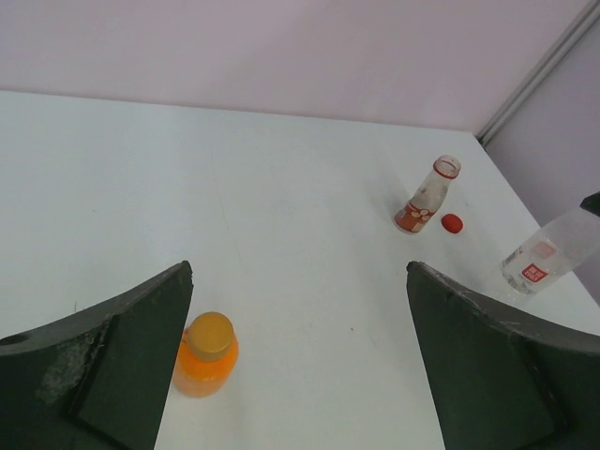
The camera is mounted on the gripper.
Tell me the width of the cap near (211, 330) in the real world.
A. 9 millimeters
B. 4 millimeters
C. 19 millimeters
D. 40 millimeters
D
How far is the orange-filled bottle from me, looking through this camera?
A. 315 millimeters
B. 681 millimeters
A
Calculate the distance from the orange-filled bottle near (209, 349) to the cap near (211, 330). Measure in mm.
16 millimeters
